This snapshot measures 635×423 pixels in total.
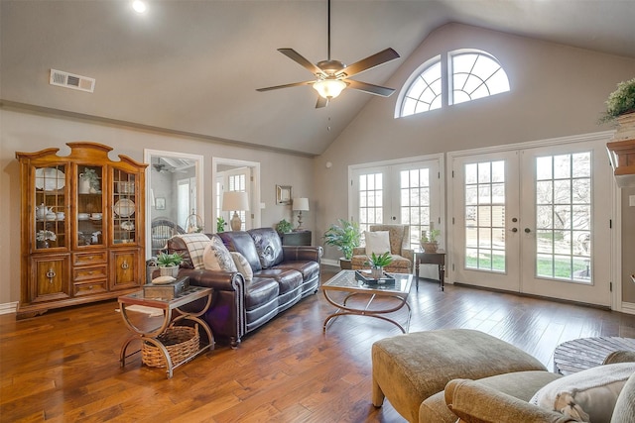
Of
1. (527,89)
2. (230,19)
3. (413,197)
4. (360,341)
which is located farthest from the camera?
(413,197)

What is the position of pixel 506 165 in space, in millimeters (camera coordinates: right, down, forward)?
(2712, -655, 4383)

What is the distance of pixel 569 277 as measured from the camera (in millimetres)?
3928

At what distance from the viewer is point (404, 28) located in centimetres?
466

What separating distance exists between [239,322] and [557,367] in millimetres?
2240

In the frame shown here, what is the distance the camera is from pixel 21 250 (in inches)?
134

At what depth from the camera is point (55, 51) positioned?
315 centimetres

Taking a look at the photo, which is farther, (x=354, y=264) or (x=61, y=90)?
(x=354, y=264)

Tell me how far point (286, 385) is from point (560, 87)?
473cm

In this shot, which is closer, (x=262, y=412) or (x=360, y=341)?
(x=262, y=412)

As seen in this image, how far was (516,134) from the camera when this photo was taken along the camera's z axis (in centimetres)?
430

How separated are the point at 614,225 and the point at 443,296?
2.13 meters

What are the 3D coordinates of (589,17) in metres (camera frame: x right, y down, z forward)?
(2.64, -1.88, 2.96)

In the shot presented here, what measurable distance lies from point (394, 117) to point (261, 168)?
8.86 feet

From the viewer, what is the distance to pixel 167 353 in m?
2.27

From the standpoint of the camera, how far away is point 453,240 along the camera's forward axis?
489 cm

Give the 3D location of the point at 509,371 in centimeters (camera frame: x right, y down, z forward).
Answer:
(92, 77, 146)

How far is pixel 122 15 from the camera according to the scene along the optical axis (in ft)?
10.1

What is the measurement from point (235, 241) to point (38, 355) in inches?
77.1

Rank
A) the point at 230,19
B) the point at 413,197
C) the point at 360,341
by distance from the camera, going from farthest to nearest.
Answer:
the point at 413,197 → the point at 230,19 → the point at 360,341

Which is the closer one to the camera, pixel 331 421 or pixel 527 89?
pixel 331 421

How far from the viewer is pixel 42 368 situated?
2.34 metres

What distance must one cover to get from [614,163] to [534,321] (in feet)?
9.20
